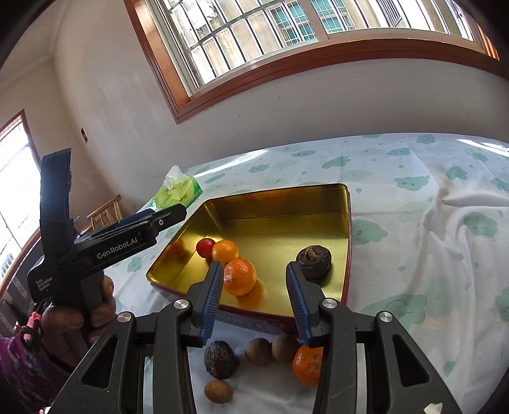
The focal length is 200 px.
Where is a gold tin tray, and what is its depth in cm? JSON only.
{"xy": [280, 204], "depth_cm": 28.7}
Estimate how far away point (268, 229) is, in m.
0.291
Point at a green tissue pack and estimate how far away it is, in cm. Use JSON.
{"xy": [178, 193], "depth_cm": 45.7}
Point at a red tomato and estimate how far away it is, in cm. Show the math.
Pixel: (205, 247)
Opposite edges: (202, 257), (207, 238)
Apparent size = √((207 − 202)² + (257 − 238)²) = 20 px
Physical size ≈ 2.9 cm
Depth = focal length × physical size / apparent size = 200 × 2.9 / 20 = 29.0 cm
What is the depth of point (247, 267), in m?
0.203
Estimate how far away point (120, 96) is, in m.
0.913
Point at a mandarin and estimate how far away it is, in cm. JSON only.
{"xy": [240, 276], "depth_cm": 19.7}
